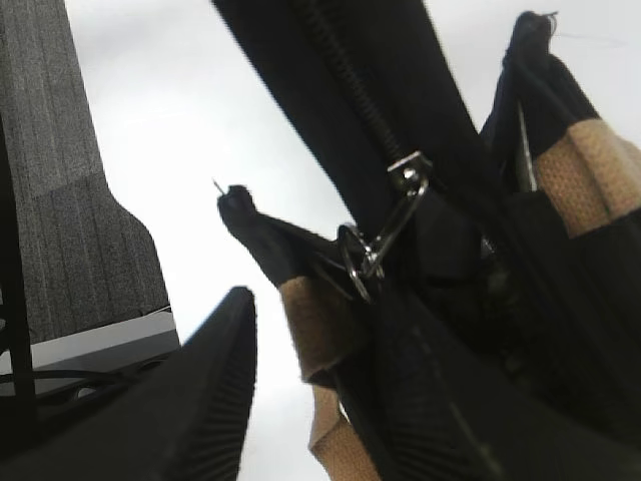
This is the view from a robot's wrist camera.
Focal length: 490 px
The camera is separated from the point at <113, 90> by 42.0cm.
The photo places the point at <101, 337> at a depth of 81.6cm.
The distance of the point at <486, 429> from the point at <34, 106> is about 163.8cm.
